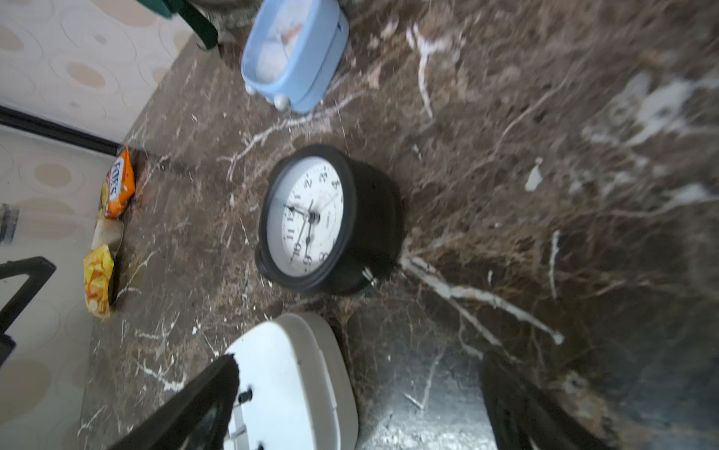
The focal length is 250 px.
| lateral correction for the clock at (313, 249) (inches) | 1 left |
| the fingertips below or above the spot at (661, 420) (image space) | above |
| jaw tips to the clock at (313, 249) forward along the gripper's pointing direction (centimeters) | 6 |
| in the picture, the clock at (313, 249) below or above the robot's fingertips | above |
